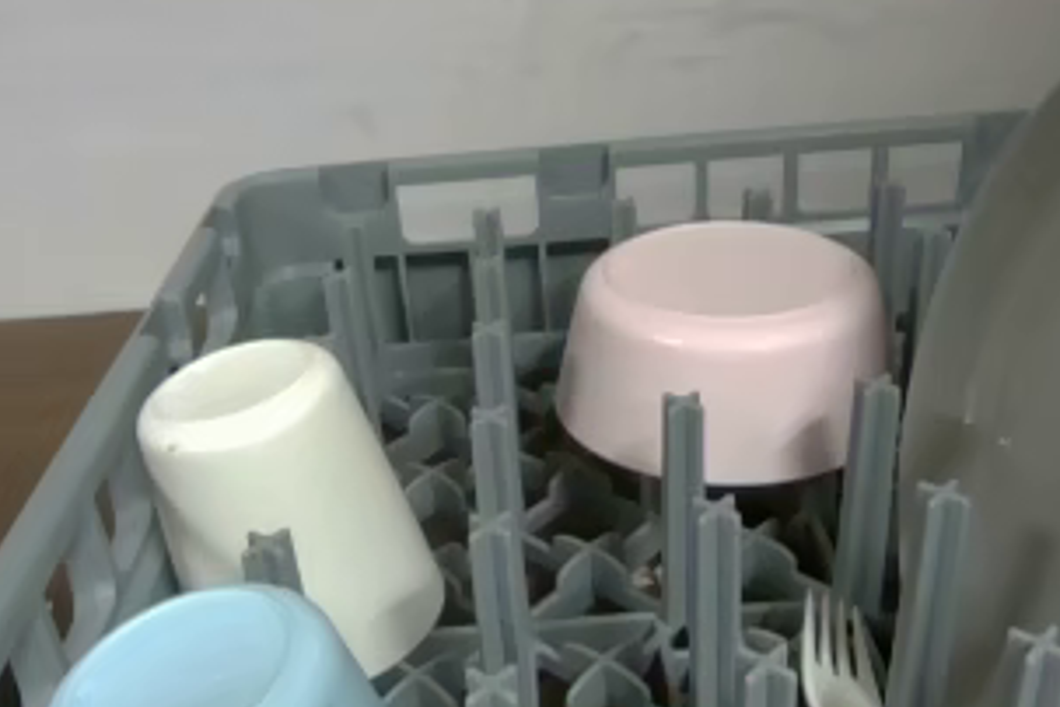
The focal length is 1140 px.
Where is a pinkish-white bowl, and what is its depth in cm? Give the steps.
Location: (732, 306)
Edge pixels: (572, 331), (881, 371)
Size in pixels = √((881 − 572)² + (371 − 331)²) = 312 px
Real size ≈ 9.8 cm
Depth = focal length × real size ÷ size in pixels = 1140 × 9.8 ÷ 312 = 35.8 cm
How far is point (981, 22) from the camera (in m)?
0.56
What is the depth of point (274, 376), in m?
0.31
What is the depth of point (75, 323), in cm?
62.3
